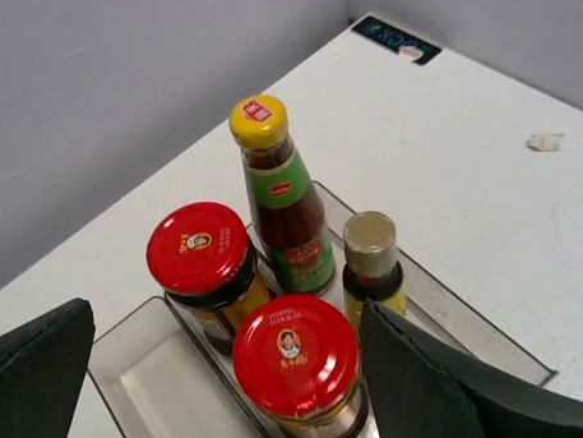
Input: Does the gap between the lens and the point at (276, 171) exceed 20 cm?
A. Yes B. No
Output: A.
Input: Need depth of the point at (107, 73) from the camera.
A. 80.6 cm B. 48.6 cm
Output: B.
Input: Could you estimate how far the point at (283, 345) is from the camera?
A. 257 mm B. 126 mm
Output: A.
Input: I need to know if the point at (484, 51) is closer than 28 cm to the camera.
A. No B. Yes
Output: A.
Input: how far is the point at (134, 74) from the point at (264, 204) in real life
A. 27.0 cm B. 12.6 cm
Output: A.
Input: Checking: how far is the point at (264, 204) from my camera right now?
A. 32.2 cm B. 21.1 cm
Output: A.
